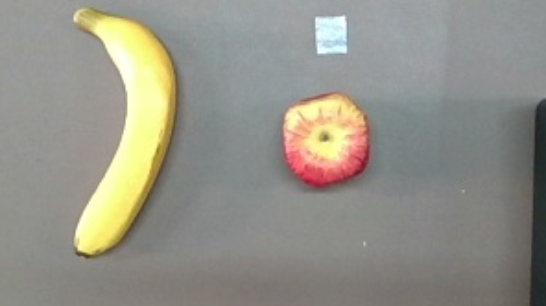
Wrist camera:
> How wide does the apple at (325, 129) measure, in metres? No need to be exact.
about 0.06 metres
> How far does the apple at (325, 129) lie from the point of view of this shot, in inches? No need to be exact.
about 20 inches
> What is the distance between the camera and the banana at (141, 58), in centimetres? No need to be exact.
about 54 centimetres
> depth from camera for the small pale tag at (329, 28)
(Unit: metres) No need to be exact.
about 0.57 metres
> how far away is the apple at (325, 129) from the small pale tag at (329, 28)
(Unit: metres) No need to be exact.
about 0.10 metres
